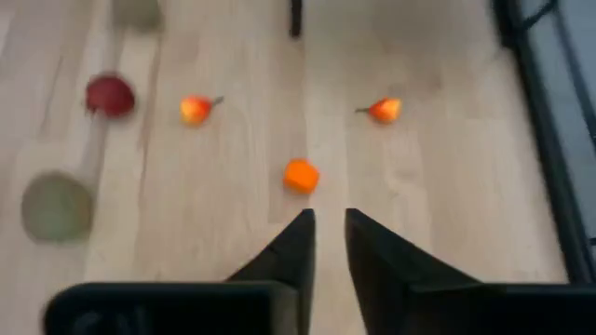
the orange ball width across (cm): 4
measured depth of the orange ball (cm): 32
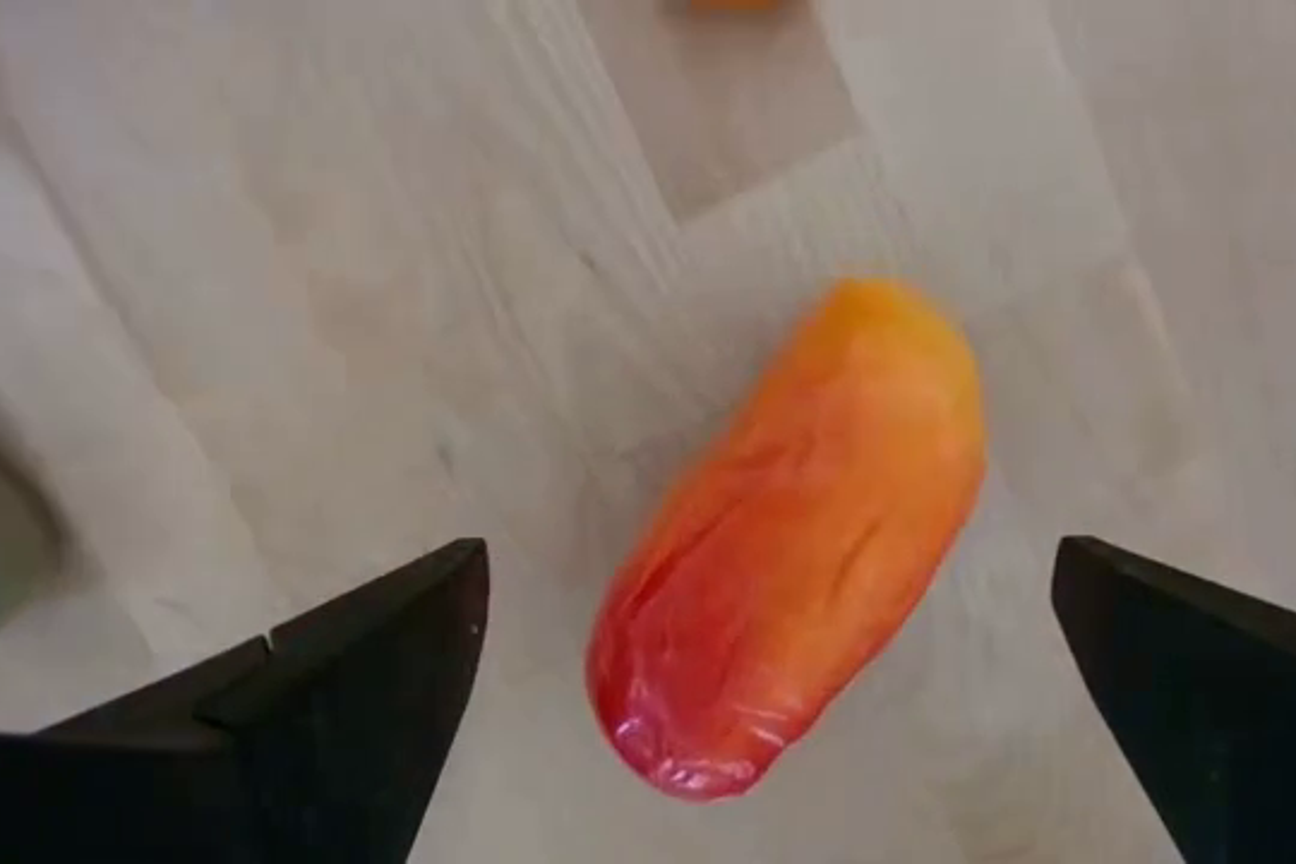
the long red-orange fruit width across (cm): 5
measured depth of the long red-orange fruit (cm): 14
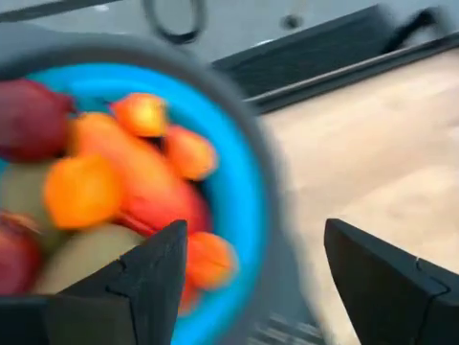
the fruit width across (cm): 4
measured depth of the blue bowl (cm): 19
